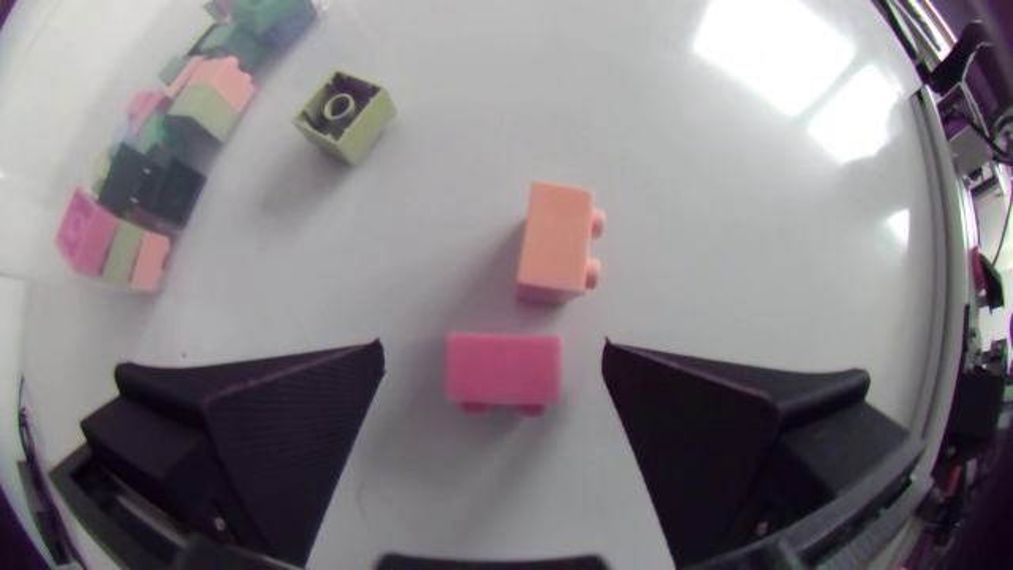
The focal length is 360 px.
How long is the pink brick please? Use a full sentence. Based on the photo, the length of the pink brick is estimated at 31 millimeters.
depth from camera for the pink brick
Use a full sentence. The image puts the pink brick at a depth of 93 millimeters.
